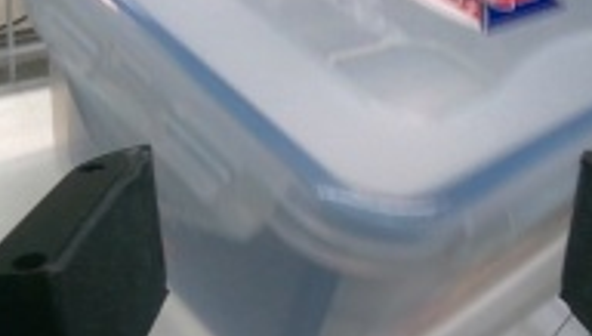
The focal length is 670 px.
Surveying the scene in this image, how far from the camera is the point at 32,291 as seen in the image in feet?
0.245

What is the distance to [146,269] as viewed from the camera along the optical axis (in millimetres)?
106

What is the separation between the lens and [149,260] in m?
0.108

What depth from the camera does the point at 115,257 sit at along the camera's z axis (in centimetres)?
9.3

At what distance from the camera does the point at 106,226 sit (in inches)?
3.54

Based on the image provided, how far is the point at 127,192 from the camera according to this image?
98 millimetres

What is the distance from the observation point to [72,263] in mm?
78

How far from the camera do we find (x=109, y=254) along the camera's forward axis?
0.090 m
